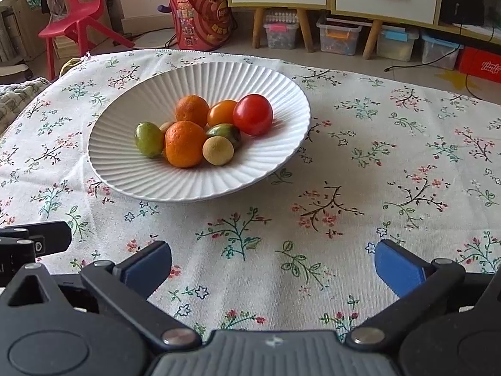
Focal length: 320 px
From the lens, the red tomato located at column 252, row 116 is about 281 millimetres away.
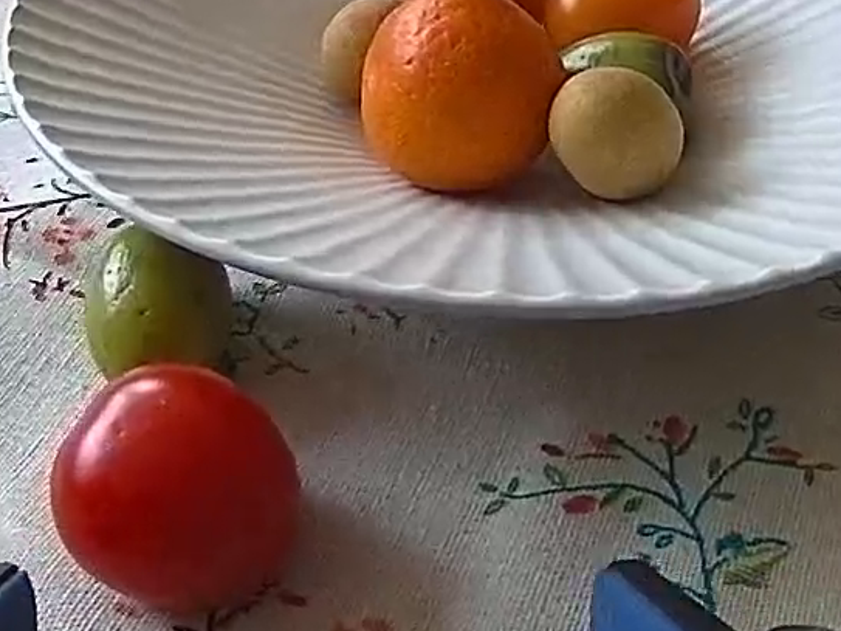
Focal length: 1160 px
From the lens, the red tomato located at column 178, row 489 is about 164 millimetres away.
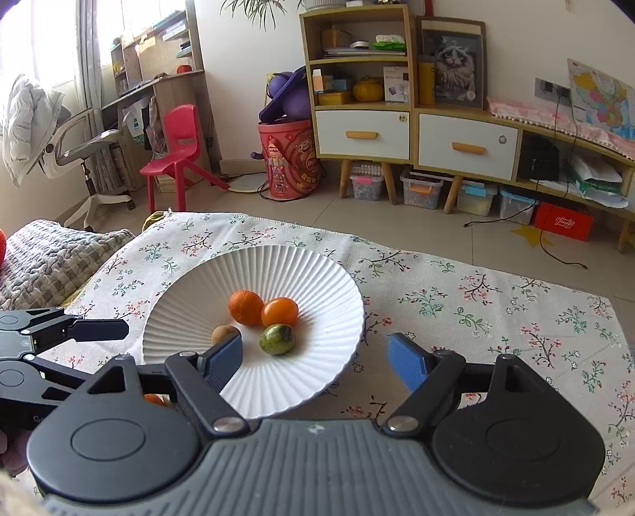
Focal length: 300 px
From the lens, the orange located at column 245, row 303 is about 280 millimetres away.
